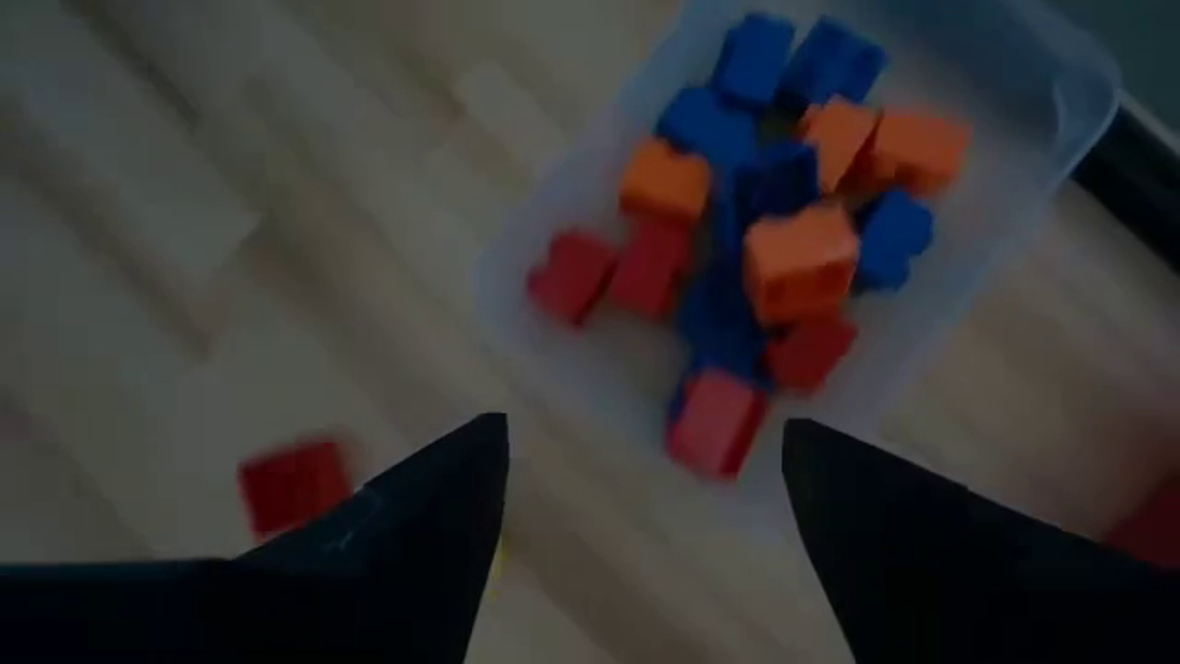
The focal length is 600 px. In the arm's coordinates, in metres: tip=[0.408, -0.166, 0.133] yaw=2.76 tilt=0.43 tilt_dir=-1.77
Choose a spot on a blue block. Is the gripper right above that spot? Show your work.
Blue block: at (751, 63)
Where the gripper would land: (650, 401)
Offset right in the image ≈ 0.038 m
Offset up in the image ≈ 0.125 m
Image right, in the arm's axes = (cos(yaw), sin(yaw)) = (cos(2.76), sin(2.76)) = (-0.928, 0.372)
Image up, in the arm's axes = (-sin(yaw), cos(yaw)) = (-0.372, -0.928)
Move = offset right × image right + offset up × image up = 0.038 × (-0.928, 0.372) + 0.125 × (-0.372, -0.928) = (-0.082, -0.102) m
Target = tip + move = (0.408, -0.166) + (-0.082, -0.102) = (0.326, -0.268) m
Distance to move = √((-0.082)² + (-0.102)²) = 0.131 m
Lined up (within 0.02 m)? 0.131 ≥ 0.02, so no
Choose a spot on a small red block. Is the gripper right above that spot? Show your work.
Small red block: at (808, 351)
Where the gripper would land: (650, 401)
Offset right in the image ≈ 0.056 m
Offset up in the image ≈ 0.019 m
Image right, in the arm's axes = (cos(yaw), sin(yaw)) = (cos(2.76), sin(2.76)) = (-0.928, 0.372)
Image up, in the arm's axes = (-sin(yaw), cos(yaw)) = (-0.372, -0.928)
Move = offset right × image right + offset up × image up = 0.056 × (-0.928, 0.372) + 0.019 × (-0.372, -0.928) = (-0.059, 0.003) m
Target = tip + move = (0.408, -0.166) + (-0.059, 0.003) = (0.349, -0.163) m
Distance to move = √((-0.059)² + 0.003²) = 0.059 m
Lined up (within 0.02 m)? 0.059 ≥ 0.02, so no
